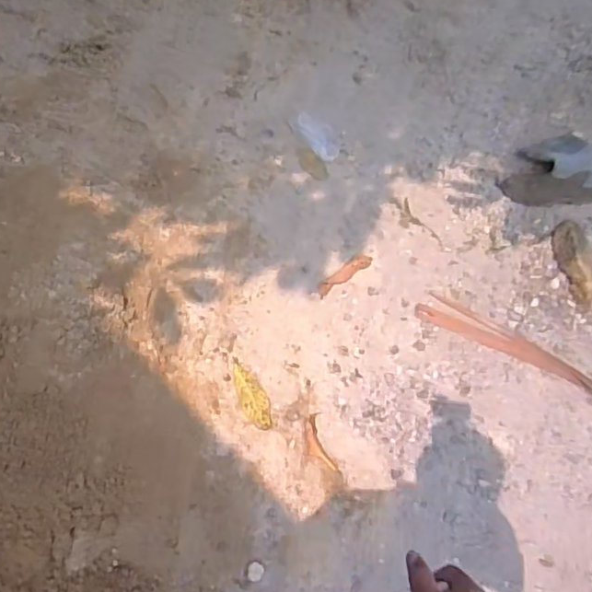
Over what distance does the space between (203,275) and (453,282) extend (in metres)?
0.744

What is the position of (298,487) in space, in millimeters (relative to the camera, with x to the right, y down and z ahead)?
(-4, 473, 1405)

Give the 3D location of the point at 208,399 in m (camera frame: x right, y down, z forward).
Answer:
(-0.236, 0.268, 1.429)

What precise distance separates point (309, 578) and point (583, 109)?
5.701ft

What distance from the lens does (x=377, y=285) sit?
5.541 ft

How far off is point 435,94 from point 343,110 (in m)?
0.362

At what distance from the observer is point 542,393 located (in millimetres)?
1584

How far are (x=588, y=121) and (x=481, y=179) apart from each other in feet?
1.398

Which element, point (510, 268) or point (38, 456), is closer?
point (38, 456)

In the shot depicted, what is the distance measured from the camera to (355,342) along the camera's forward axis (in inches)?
63.29

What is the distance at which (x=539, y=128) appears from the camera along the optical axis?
1.990 metres

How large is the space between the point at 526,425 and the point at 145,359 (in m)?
1.002

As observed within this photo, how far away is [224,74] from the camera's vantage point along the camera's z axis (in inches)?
71.44

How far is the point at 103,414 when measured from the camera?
1325 mm

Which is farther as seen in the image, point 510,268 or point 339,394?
point 510,268

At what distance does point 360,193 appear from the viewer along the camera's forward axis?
179.5 cm

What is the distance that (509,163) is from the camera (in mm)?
1873

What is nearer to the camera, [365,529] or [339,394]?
[365,529]

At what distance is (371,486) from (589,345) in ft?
2.440

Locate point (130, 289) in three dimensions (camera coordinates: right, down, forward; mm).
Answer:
(-458, -19, 1447)

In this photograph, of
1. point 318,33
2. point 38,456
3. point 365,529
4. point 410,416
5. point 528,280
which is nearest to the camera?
point 38,456

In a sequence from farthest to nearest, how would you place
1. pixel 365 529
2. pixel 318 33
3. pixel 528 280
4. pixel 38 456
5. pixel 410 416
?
pixel 318 33
pixel 528 280
pixel 410 416
pixel 365 529
pixel 38 456

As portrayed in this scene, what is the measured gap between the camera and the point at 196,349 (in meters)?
1.471
